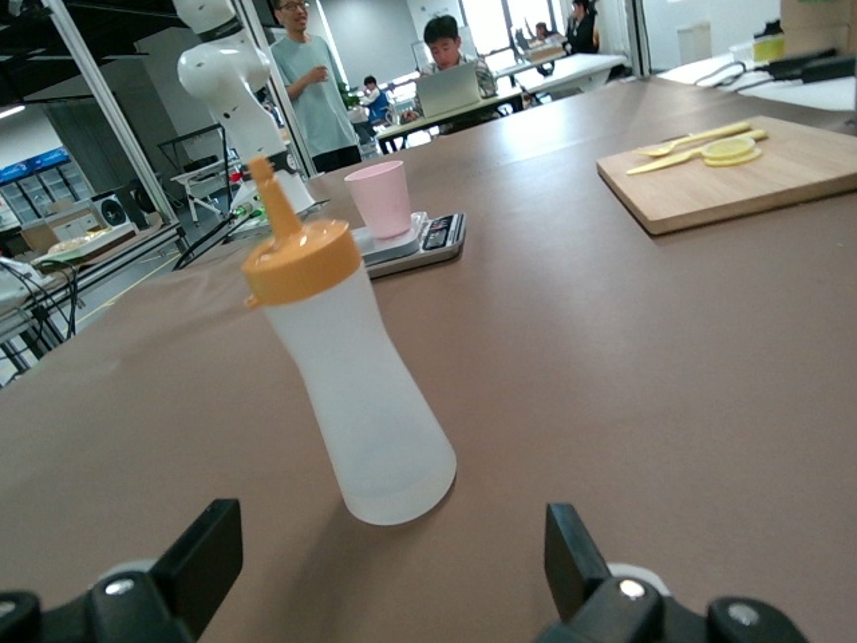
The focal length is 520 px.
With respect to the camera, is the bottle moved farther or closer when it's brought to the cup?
farther
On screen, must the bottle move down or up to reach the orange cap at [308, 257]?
up
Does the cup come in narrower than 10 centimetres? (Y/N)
Y
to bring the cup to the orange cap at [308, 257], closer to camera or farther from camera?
closer
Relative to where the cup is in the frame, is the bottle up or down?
down
